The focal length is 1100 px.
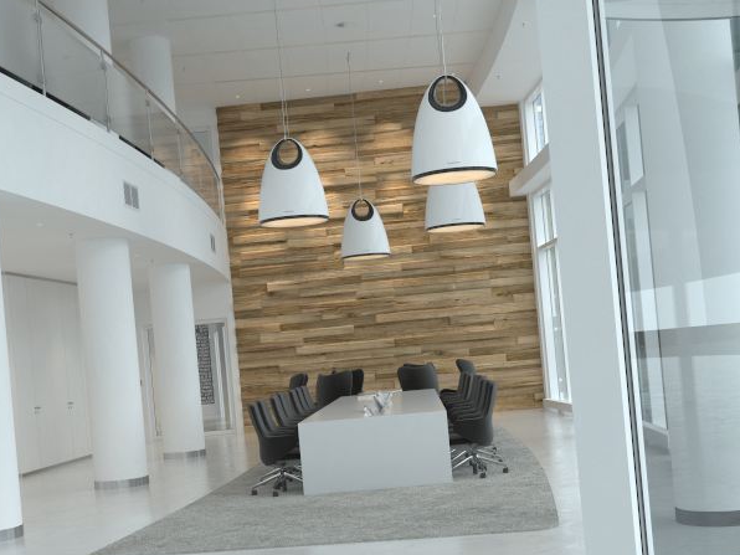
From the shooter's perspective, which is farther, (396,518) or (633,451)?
(396,518)

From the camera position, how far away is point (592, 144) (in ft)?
8.86

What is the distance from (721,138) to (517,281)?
65.1ft

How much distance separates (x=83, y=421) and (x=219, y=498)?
852 centimetres

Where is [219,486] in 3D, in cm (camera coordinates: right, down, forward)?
(-175, 243, 1271)

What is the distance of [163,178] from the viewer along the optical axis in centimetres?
1524

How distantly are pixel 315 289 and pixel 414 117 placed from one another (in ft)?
13.2

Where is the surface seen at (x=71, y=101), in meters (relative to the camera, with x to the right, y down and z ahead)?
(-3.16, -1.86, 11.85)

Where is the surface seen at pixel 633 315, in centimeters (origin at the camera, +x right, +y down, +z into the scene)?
(63, 9, 264)

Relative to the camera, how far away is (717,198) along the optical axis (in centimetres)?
247

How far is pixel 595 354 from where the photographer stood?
271 centimetres

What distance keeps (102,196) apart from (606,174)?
1033cm

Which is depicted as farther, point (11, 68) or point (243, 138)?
point (243, 138)

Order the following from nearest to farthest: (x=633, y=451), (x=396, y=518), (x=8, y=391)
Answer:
(x=633, y=451) < (x=396, y=518) < (x=8, y=391)

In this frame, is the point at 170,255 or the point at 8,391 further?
the point at 170,255

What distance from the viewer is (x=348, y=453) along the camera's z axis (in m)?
11.0

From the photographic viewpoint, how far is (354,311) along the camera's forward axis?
881 inches

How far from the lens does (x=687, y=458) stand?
8.30ft

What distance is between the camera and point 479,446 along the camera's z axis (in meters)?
11.3

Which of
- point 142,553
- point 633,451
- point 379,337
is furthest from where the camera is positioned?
point 379,337

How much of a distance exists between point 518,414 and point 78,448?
8.05 m

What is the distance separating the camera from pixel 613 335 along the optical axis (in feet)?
8.72

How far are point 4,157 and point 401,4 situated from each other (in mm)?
8792
